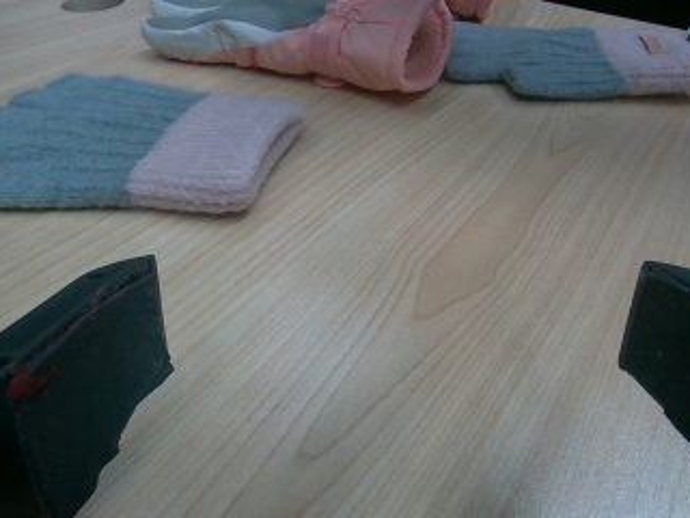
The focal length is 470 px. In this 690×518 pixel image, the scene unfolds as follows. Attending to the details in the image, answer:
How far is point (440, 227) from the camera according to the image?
7.42 inches

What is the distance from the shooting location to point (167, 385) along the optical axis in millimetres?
135

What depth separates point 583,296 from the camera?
16.3 centimetres

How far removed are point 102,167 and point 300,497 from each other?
0.517 ft

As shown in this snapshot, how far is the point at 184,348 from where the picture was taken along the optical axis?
14.5 cm

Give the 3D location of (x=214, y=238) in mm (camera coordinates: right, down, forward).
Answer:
(-51, -8, 182)

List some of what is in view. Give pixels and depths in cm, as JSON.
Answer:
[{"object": "work glove", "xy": [324, 37], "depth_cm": 25.0}]

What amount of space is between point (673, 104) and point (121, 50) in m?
0.352

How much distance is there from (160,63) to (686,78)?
1.051ft

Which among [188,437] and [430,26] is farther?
[430,26]

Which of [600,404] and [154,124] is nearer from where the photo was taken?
[600,404]

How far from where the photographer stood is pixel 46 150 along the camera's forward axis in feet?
0.685

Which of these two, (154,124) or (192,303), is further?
(154,124)

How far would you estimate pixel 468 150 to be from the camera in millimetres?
231

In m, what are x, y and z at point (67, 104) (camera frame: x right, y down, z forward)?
(-0.141, -0.078, 0.236)

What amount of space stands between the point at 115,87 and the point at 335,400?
0.703ft

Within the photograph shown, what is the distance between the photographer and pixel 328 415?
13.0 centimetres

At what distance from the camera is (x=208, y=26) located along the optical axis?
27.4cm
